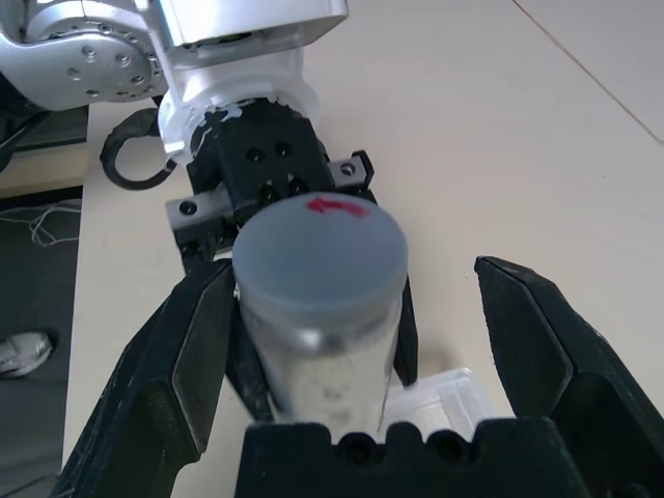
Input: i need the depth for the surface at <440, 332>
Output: 31.3 cm.
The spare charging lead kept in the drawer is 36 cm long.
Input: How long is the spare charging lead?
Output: The spare charging lead is 36 cm long.
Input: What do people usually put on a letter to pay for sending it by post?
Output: A postage stamp
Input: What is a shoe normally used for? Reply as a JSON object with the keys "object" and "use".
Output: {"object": "shoe", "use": "protecting and covering the foot when walking"}
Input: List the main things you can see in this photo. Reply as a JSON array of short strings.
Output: ["clear container with a grey lid", "black gripper fingers", "another robot arm with a black gripper", "clear plastic tray", "pale tabletop", "shoe", "white cable"]
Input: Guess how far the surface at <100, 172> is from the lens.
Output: 39.2 cm.
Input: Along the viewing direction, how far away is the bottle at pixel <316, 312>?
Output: 10.9 cm.
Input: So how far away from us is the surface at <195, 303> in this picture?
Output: 9.6 cm.
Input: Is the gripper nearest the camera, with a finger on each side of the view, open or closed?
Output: The gripper nearest the camera is open.
